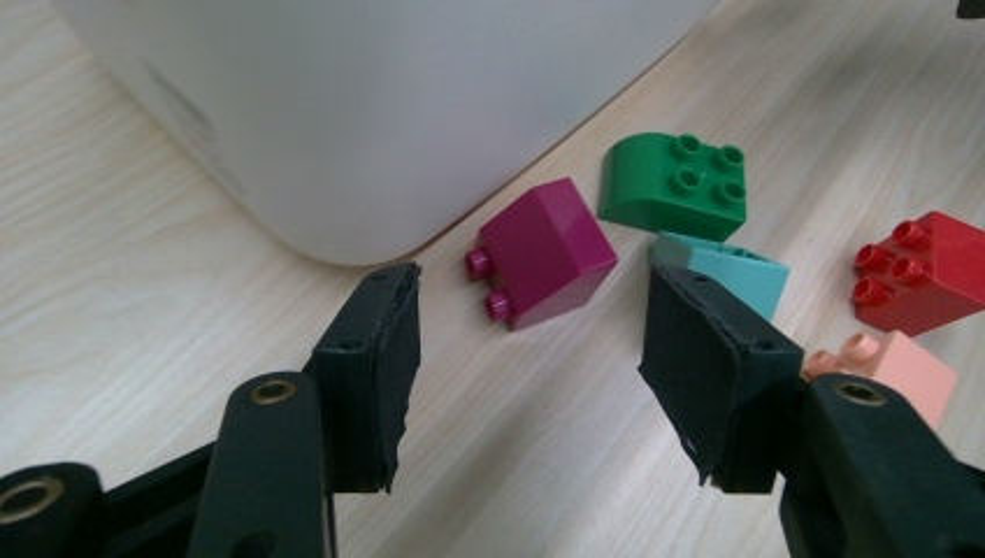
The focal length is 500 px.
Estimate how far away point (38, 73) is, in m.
0.183
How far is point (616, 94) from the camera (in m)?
0.219
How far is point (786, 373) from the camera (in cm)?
7.2
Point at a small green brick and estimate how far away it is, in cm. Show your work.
Location: (672, 177)
Edges: (605, 174), (743, 193)
Size in pixels = sqrt((743 - 605)**2 + (193 - 174)**2) = 139 px
Actual size ~ 4.8 cm
Depth = focal length * actual size / size in pixels = 500 * 4.8 / 139 = 17.3 cm
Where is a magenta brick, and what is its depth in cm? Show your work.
Location: (544, 259)
Edges: (507, 208), (568, 310)
Size in pixels = sqrt((568 - 507)**2 + (310 - 208)**2) = 119 px
Actual size ~ 3.7 cm
Depth = focal length * actual size / size in pixels = 500 * 3.7 / 119 = 15.5 cm
